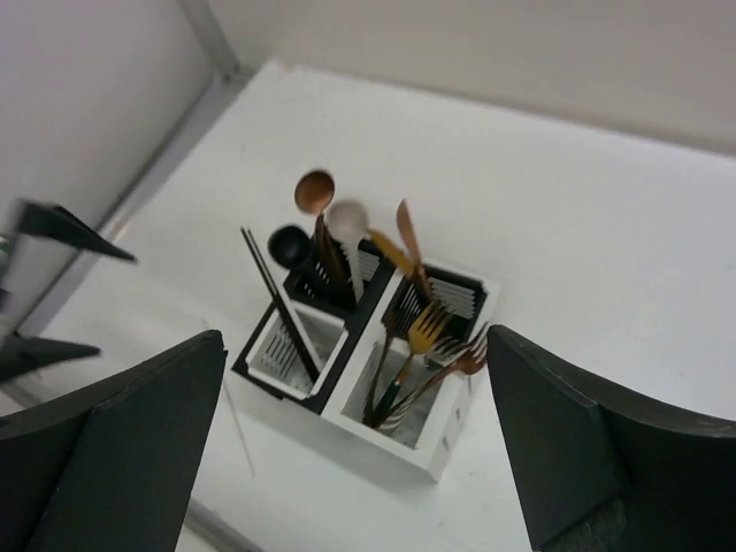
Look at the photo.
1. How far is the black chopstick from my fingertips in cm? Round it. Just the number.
35
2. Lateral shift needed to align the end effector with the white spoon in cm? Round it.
left: 2
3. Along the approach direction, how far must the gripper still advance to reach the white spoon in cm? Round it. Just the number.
27
